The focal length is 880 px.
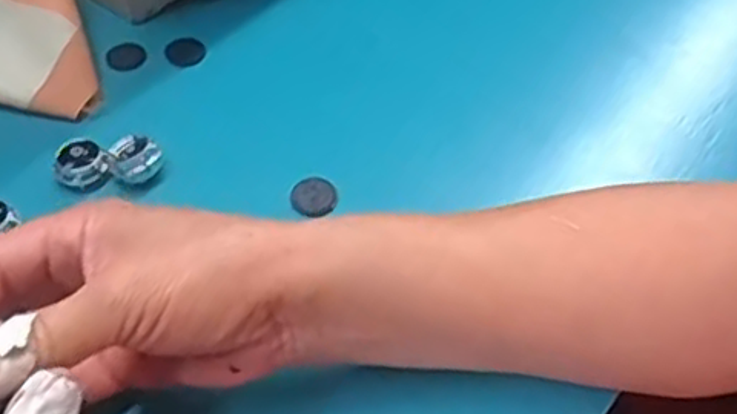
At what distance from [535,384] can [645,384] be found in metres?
0.043

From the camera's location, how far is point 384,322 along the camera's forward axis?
32.6 centimetres

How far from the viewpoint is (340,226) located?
323 mm

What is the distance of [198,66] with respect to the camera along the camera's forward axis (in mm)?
489

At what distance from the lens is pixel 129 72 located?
48.5 cm

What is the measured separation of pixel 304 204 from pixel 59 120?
0.461 ft

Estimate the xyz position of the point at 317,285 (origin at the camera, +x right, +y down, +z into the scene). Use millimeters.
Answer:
(-17, 27, 315)

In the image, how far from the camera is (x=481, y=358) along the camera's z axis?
338 mm

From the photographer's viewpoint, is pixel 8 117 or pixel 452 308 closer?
pixel 452 308

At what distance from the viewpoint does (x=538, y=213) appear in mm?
333

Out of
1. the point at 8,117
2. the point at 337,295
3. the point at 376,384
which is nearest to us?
the point at 337,295

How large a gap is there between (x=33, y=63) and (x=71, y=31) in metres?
0.027

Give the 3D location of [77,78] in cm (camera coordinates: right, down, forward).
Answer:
(-15.2, -6.9, 46.9)

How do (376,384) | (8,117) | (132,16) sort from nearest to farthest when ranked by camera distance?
(376,384)
(8,117)
(132,16)

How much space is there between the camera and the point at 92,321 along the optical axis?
0.297 metres

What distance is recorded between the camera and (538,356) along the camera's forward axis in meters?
0.337

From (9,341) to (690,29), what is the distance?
0.404m

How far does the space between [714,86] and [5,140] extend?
0.379 m

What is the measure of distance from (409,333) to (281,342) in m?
0.046

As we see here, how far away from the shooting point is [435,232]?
325mm

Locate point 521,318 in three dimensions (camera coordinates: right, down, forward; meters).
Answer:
(0.057, 0.040, 0.327)
